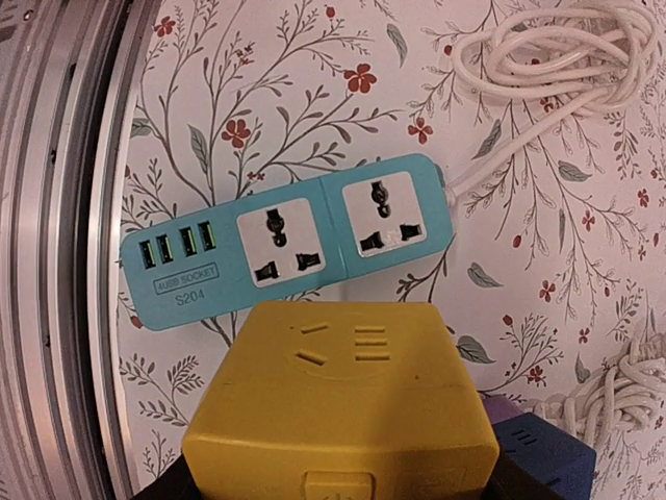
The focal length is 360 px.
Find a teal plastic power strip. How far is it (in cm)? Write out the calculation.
Pixel: (295, 239)
Edge pixels: (272, 190), (300, 290)
Span in pixels = √((300 - 272)² + (290 - 190)²) = 104 px
Real span ≈ 4.7 cm
Depth = focal length · real span / span in pixels = 360 · 4.7 / 104 = 16.3 cm
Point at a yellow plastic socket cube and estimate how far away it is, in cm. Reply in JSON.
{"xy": [336, 400], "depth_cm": 6.5}
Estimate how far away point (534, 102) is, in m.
0.20
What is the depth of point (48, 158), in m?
0.17
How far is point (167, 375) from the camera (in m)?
0.18
